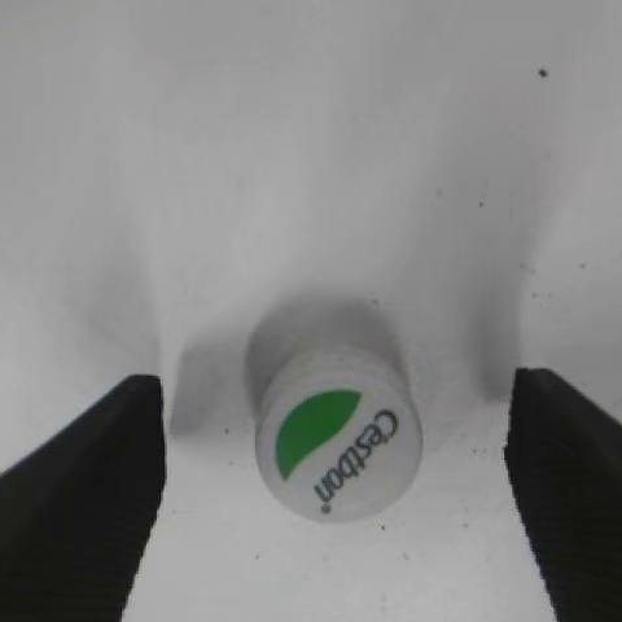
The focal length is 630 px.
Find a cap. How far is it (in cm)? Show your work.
Pixel: (336, 443)
Edge pixels: (314, 345), (357, 518)
Apparent size = √((357 - 314)² + (518 - 345)²) = 178 px
True size ≈ 3.2 cm
Depth = focal length · true size / apparent size = 630 · 3.2 / 178 = 11.3 cm
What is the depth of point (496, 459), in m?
0.126
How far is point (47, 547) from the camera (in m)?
0.076
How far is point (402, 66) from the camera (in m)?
0.108
